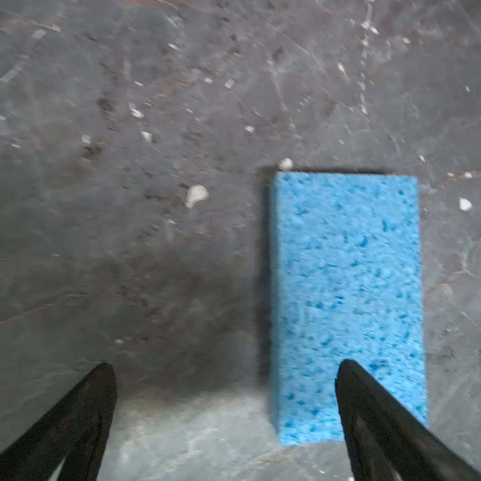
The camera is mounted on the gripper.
Query: In order to align with the blue sponge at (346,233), should the arm translate left or right? Answer in a sentence.
Result: To bring the tool in line with the blue sponge, nudge it right.
Query: How far ahead along the tool axis is the blue sponge from the TCP? (Unit: centimetres) Round it. Answer in a sentence.
Result: In the pointing direction, the distance still to close between the jaws and the blue sponge is 6 cm.
Query: Looking through the gripper camera, what's the vertical distance between the gripper's aim line and the blue sponge? (Unit: centimetres) Round it. Answer in a sentence.
Result: The TCP, moving up or down in the tool frame to center on the blue sponge, needs to go 3 cm up.
